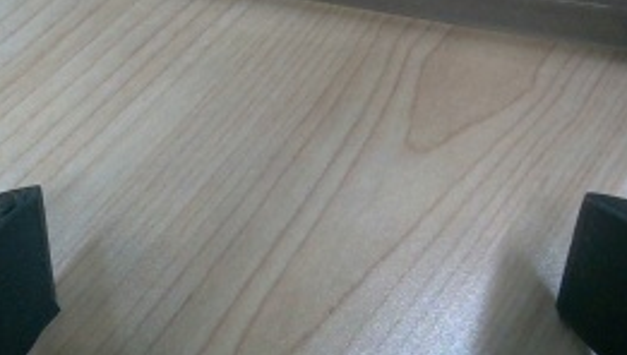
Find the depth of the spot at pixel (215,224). 100 mm
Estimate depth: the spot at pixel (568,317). 98 mm
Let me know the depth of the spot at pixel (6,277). 68 mm
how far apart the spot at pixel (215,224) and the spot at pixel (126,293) 21 mm
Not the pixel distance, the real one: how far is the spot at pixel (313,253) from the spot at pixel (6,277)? 53 mm
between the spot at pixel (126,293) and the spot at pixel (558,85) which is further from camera the spot at pixel (558,85)
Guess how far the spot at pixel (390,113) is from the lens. 116 mm
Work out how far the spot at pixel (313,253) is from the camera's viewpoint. 100 mm
